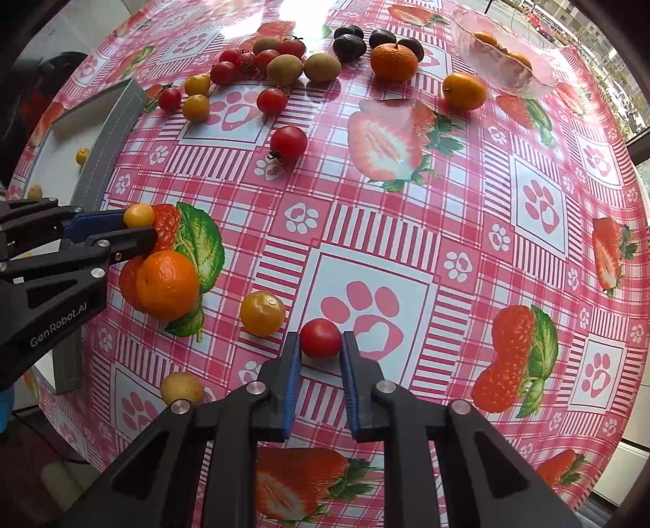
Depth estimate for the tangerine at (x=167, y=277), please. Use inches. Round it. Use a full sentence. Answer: The tangerine at (x=167, y=277) lies at roughly 4 inches from the camera.
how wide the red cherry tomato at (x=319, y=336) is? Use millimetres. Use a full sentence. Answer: The true width of the red cherry tomato at (x=319, y=336) is 20 millimetres.
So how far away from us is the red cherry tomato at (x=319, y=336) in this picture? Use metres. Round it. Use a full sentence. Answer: The estimated depth of the red cherry tomato at (x=319, y=336) from the camera is 0.11 metres.
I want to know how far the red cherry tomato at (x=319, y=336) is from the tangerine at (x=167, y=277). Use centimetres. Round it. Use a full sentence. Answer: Going straight from the red cherry tomato at (x=319, y=336) to the tangerine at (x=167, y=277) covers 8 centimetres.
